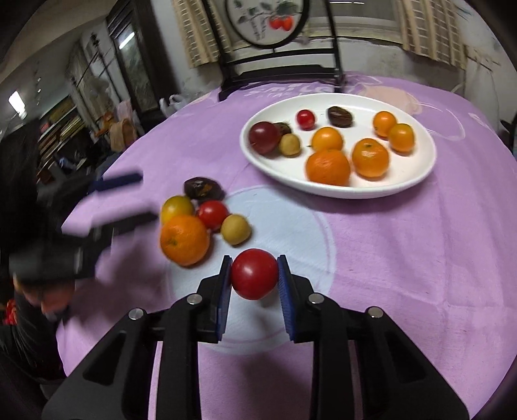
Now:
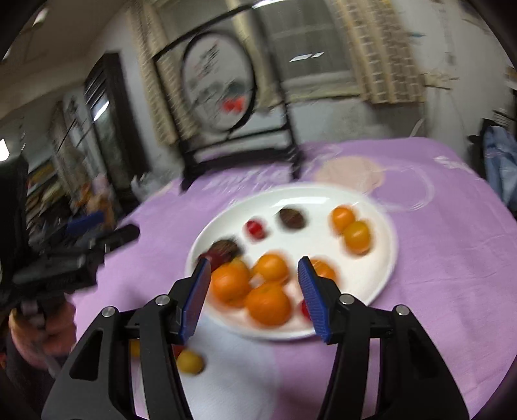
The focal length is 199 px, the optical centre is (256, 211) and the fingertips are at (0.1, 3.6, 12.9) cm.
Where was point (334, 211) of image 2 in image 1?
[381, 113]
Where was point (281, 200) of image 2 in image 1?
[330, 102]
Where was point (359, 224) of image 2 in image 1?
[405, 126]
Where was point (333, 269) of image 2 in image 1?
[385, 149]
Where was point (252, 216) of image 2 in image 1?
[303, 109]
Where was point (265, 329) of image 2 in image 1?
[324, 184]
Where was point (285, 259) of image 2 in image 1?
[341, 135]
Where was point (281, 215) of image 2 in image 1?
[329, 113]
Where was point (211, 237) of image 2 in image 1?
[264, 119]
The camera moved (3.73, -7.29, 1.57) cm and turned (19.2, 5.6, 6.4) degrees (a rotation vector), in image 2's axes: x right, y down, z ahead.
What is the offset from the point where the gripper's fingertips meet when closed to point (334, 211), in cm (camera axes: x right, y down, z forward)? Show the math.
Match in image 1: (381, 113)
Lens distortion: too large to triangulate
Estimated depth: about 24.3 cm
Right of the camera: about 10.2 cm
Down from the camera: about 0.0 cm
Offset = (right, down, depth) - fingertips = (10.2, 0.0, 24.3) - (0.1, 3.6, 12.9) = (10.1, -3.6, 11.4) cm
Between the fingers? no
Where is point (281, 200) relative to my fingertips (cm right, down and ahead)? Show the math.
Match in image 1: (330, 102)
Lens distortion: too large to triangulate
Estimated depth: about 33.8 cm
Right of the camera: about 4.4 cm
Down from the camera: about -1.8 cm
Offset = (right, down, depth) - fingertips = (4.4, -1.8, 33.8) - (0.1, 3.6, 12.9) = (4.3, -5.4, 20.9) cm
Between the fingers? no
